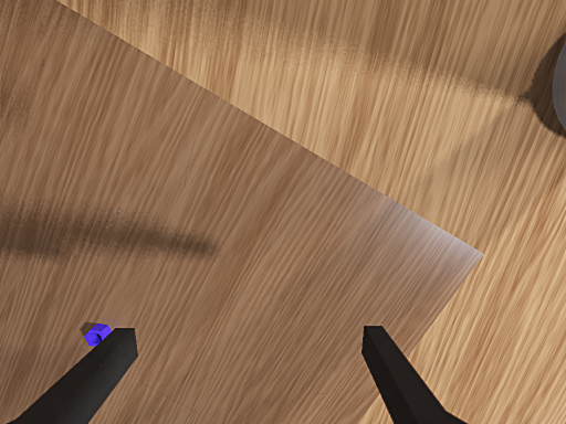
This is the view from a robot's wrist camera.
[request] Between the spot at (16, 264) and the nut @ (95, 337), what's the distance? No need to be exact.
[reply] 7 centimetres.
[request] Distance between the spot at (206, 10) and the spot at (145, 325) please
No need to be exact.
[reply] 21 centimetres.
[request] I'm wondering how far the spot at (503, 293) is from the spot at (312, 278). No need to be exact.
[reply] 15 centimetres.
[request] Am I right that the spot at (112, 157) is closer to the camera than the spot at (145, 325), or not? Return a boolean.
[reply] True
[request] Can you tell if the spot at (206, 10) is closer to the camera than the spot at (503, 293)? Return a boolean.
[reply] True
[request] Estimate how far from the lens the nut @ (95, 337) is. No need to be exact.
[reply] 16 centimetres.
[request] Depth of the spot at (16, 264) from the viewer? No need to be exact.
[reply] 15 centimetres.
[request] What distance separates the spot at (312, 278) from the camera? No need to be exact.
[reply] 16 centimetres.
